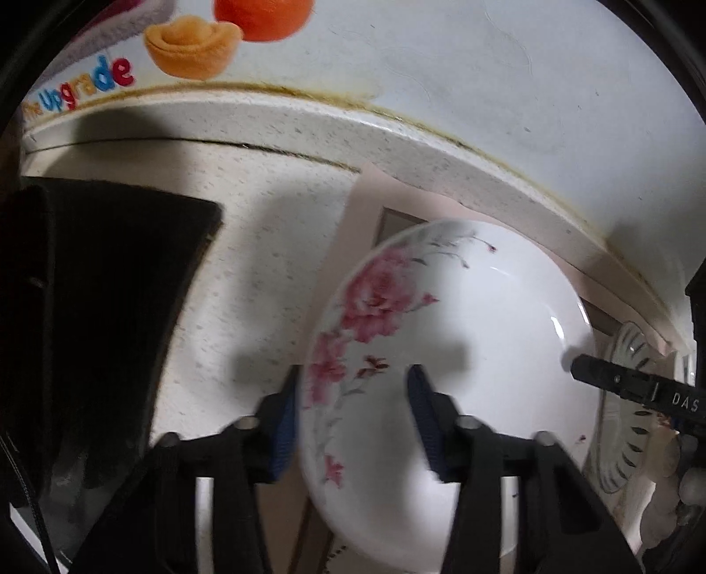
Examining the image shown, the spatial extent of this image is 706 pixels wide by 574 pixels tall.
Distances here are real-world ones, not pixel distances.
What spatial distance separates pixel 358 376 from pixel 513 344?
0.349ft

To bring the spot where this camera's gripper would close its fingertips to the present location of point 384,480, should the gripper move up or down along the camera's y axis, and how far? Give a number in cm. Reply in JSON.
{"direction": "down", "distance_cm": 5.6}

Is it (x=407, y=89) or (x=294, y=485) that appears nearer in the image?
(x=294, y=485)

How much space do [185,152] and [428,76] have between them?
0.653 ft

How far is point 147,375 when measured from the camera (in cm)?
12.2

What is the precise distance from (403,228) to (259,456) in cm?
16.2

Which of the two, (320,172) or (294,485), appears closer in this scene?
(294,485)

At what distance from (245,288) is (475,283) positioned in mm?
137

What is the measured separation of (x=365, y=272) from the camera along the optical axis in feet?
0.39

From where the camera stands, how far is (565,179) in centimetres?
16.2

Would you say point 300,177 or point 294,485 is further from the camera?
point 300,177

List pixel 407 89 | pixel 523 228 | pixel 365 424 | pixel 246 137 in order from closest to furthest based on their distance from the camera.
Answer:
1. pixel 365 424
2. pixel 407 89
3. pixel 246 137
4. pixel 523 228

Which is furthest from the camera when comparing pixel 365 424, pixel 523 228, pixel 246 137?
pixel 523 228

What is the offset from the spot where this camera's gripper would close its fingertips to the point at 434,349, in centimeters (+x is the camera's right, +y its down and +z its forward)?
(4.4, -0.8, 1.2)

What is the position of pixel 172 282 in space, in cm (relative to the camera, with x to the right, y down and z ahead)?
(-11.5, -1.1, 14.1)

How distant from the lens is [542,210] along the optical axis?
18.7 cm

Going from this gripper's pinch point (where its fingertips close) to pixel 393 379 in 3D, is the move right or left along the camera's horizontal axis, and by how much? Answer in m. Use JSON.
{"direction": "right", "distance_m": 0.020}

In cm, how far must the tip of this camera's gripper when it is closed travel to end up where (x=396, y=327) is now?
3.0

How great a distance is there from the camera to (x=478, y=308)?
15.0 centimetres

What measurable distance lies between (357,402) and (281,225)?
0.12 m

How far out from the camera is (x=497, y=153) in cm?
17.0

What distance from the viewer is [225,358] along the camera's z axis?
0.14 meters

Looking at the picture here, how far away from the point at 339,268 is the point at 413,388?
0.288 feet

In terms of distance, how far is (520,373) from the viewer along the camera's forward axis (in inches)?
5.89

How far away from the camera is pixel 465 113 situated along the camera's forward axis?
0.488 ft

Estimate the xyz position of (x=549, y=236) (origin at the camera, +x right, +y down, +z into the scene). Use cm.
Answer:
(18.3, -6.1, 20.3)

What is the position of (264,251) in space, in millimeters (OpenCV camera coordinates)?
(-56, -30, 160)
